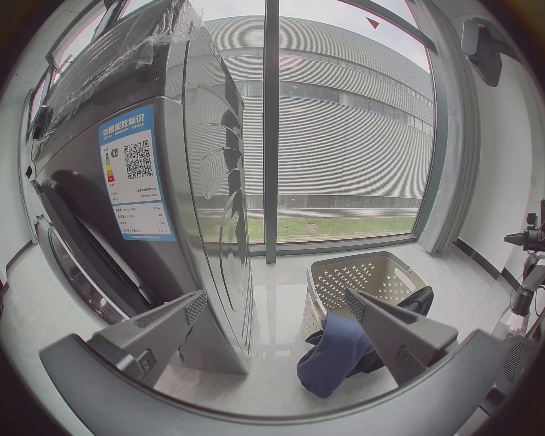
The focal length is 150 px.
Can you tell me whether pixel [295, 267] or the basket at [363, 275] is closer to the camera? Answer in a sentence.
Between pixel [295, 267] and the basket at [363, 275], the one more in the foreground is the basket at [363, 275].
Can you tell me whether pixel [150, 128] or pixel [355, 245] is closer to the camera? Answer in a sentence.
Between pixel [150, 128] and pixel [355, 245], the one more in the foreground is pixel [150, 128].
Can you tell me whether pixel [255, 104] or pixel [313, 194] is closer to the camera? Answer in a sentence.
Between pixel [255, 104] and pixel [313, 194], the one more in the foreground is pixel [255, 104].
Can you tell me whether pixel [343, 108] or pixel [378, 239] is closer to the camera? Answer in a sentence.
Between pixel [343, 108] and pixel [378, 239], the one more in the foreground is pixel [343, 108].
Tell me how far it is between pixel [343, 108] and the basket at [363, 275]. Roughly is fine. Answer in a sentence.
The real-world distance between pixel [343, 108] and the basket at [363, 275] is approximately 37 inches.
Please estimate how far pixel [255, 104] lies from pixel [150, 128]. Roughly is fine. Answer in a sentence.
From pixel [255, 104] to pixel [150, 128] it is 31 inches.
